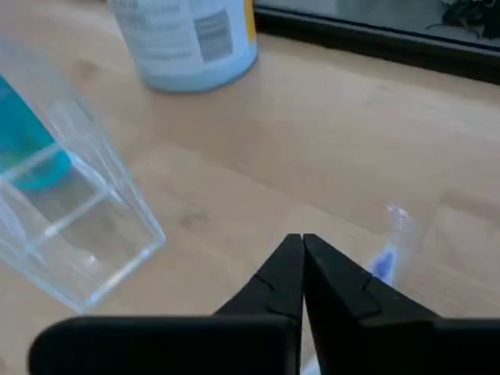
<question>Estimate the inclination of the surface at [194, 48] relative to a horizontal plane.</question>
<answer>89 degrees.</answer>
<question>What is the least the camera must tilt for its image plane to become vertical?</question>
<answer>48 degrees.</answer>
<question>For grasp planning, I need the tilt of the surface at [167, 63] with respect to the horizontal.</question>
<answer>90 degrees.</answer>
